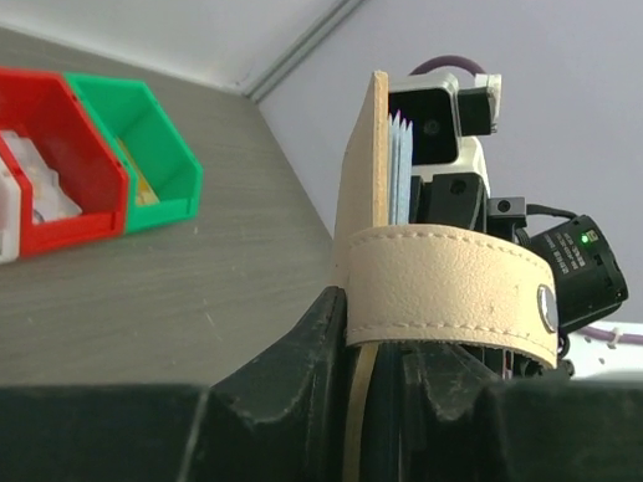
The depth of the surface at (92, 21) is 31.0 in.
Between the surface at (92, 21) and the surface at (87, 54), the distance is 1.8 in.
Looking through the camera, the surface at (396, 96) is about 10.0 in away.
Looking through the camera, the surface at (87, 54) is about 31.3 in away.
